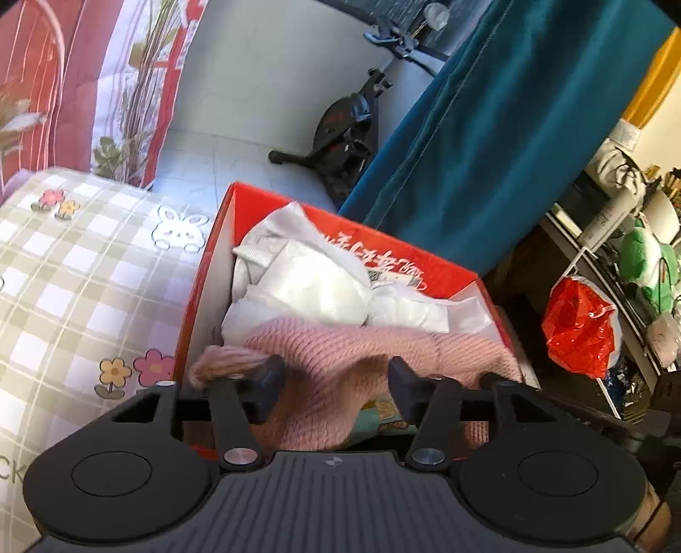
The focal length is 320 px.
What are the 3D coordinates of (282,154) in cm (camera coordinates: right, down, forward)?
(-30.4, -76.7, 170.5)

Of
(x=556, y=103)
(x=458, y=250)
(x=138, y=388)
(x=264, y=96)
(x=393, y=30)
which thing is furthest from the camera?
(x=264, y=96)

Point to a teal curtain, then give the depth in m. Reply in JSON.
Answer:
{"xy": [490, 128], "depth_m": 0.364}

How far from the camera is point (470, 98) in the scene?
0.339 m

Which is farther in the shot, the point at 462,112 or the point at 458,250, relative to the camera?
the point at 458,250

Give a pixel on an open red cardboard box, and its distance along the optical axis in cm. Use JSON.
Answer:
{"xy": [426, 264], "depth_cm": 34.4}

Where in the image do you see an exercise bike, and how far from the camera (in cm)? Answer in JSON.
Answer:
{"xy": [345, 132], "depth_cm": 142.9}

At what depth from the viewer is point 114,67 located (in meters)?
0.363

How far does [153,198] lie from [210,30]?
1.509 m

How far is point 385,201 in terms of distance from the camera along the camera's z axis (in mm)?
456

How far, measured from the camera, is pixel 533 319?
80.5 cm

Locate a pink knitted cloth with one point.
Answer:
(341, 362)

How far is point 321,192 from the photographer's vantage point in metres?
1.710

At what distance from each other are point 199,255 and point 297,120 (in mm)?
1713

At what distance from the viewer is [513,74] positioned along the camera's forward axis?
30.3 cm

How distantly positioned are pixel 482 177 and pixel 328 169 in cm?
134.0

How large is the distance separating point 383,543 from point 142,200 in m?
0.457

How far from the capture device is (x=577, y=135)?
0.321 meters

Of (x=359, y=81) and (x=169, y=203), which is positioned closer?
(x=169, y=203)

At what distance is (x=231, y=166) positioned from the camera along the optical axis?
151.2 cm

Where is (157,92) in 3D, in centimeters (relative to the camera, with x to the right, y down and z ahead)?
(-43.3, -47.8, 57.8)

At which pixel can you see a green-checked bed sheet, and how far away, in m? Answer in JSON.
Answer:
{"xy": [77, 272], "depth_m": 0.251}

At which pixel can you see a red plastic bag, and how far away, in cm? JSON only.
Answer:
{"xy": [579, 328], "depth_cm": 37.1}
